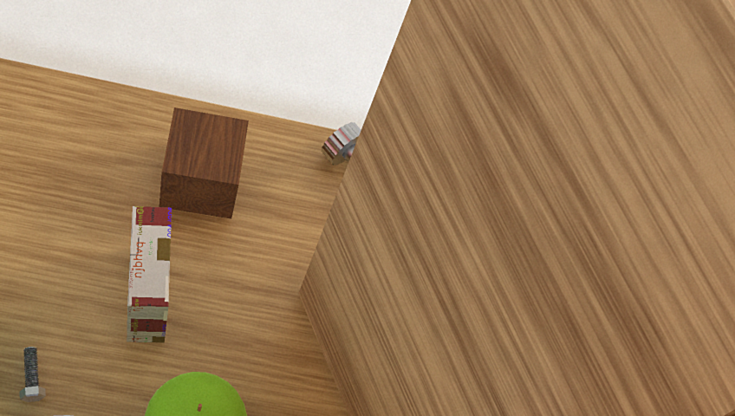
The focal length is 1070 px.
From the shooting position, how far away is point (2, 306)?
2.643 feet

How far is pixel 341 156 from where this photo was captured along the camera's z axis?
2.981 ft

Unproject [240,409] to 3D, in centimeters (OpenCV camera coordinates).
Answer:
(-9.0, 14.2, 75.2)

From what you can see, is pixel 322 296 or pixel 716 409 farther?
pixel 322 296

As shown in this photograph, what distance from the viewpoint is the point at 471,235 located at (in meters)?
0.54

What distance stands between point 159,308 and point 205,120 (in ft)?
0.55

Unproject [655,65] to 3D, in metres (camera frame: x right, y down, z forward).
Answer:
(0.100, -0.049, 0.370)

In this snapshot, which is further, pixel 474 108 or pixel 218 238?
pixel 218 238

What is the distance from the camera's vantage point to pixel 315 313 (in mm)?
829

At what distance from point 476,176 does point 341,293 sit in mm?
260

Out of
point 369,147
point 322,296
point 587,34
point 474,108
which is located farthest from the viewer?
point 322,296

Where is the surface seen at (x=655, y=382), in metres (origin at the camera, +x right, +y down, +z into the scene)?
(0.114, 0.069, 0.422)

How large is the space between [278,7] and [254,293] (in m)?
1.09

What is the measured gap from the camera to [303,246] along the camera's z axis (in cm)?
88.1

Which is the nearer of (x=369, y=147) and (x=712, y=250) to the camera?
(x=712, y=250)

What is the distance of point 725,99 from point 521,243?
0.542ft

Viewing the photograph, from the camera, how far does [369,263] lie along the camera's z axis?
68.6 centimetres

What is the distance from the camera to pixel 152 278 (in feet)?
2.50

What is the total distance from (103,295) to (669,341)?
0.53 m

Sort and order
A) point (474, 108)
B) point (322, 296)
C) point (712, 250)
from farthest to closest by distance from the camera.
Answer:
point (322, 296) > point (474, 108) > point (712, 250)

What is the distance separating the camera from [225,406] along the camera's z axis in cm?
74.1

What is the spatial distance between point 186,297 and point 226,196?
8.6 cm

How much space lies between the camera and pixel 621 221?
0.41 metres
